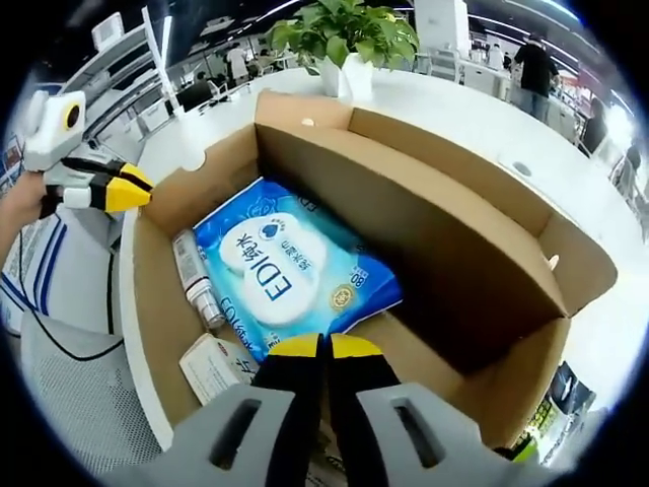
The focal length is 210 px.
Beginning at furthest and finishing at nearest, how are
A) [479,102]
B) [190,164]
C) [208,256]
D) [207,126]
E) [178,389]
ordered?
[207,126], [479,102], [190,164], [208,256], [178,389]

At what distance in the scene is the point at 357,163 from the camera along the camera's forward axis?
118mm

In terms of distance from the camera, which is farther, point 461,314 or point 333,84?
point 333,84

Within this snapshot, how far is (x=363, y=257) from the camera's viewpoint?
0.135 m

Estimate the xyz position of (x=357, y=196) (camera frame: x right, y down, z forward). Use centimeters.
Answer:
(2.1, -2.8, 13.4)

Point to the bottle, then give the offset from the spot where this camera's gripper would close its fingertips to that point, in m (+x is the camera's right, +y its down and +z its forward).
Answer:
(195, 284), offset (-0.120, -0.018, 0.025)

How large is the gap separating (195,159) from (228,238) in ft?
1.154

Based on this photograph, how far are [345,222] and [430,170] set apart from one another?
0.120m

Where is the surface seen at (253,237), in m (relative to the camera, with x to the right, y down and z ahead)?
(-0.057, -0.002, 0.163)

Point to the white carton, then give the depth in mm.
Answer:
[215, 365], 82 mm

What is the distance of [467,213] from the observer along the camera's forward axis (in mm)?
90

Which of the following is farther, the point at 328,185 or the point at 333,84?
the point at 333,84

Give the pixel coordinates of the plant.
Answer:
(340,41)

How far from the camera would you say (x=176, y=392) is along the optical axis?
2.52 inches

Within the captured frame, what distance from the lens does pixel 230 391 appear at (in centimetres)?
5.4

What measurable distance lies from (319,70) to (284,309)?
0.590 meters

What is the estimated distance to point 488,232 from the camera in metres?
0.078

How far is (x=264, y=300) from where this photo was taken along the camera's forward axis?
0.423 ft

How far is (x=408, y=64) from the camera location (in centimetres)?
287.8

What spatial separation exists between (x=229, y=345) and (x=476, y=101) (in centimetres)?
78.6
